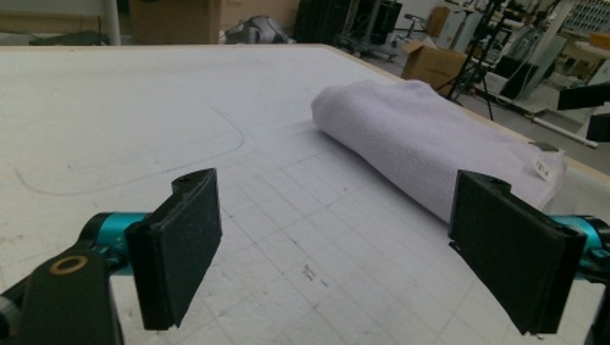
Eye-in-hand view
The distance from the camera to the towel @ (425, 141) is 0.24 meters.
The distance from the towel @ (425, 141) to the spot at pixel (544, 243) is 0.19 meters.
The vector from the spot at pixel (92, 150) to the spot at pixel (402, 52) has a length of 3.93 meters.
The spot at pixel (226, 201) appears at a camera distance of 0.19 meters.
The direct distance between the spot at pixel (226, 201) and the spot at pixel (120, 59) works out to 0.24 meters.
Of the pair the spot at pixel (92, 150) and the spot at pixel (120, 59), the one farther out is the spot at pixel (120, 59).
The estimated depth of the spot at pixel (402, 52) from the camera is 3.65 meters.
